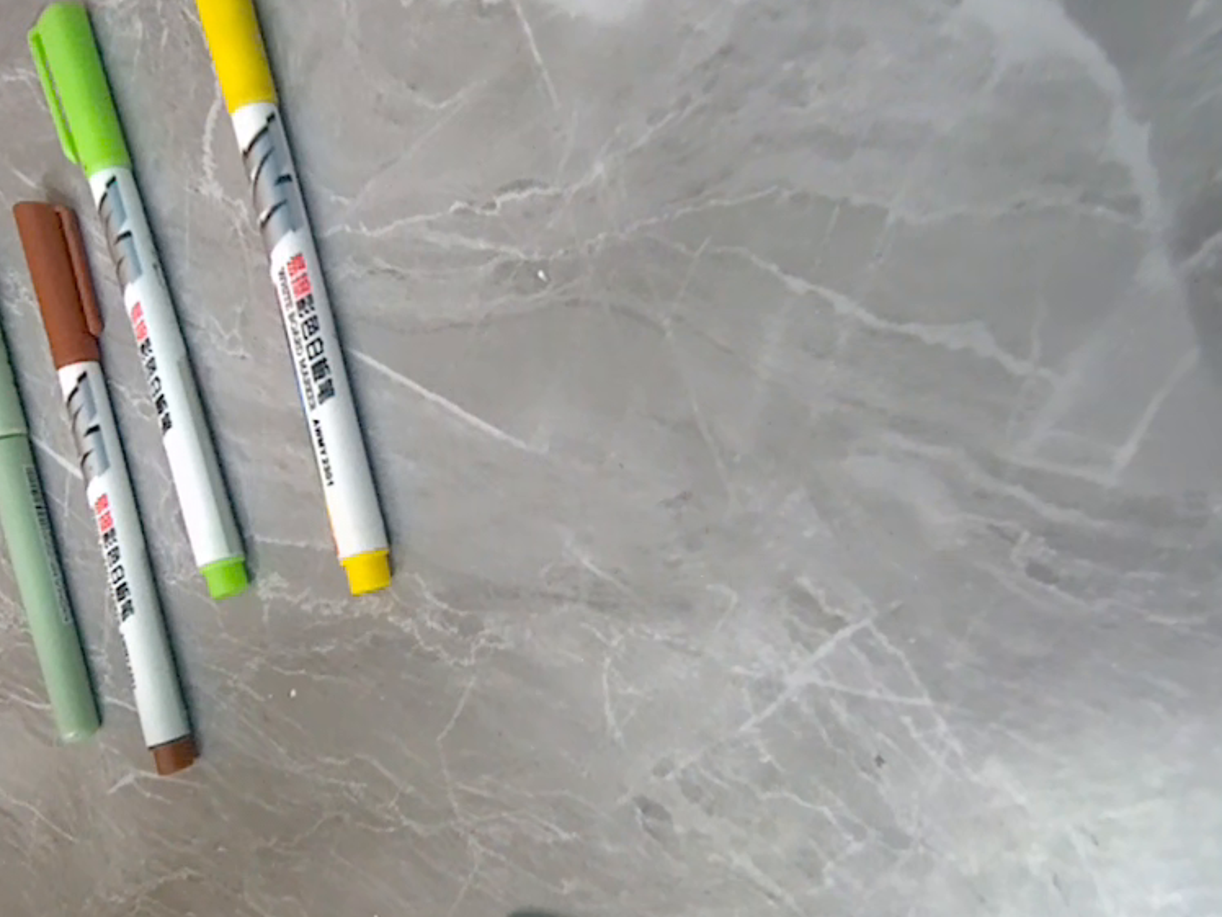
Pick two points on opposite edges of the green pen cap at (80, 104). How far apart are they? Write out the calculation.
True size ≈ 4.0 cm
Opposite edges: (52, 5), (100, 170)
Size in pixels = √((100 - 52)² + (170 - 5)²) = 172 px
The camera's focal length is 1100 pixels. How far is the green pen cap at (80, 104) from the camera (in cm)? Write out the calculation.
Depth = focal length · true size / size in pixels = 1100 · 4.0 / 172 = 25.6 cm
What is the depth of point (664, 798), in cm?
20.8
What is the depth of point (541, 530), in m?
0.217
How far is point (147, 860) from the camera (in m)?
0.302
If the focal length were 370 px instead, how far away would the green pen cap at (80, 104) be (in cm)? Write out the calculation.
Depth = focal length · true size / size in pixels = 370 · 4.0 / 172 = 8.6 cm
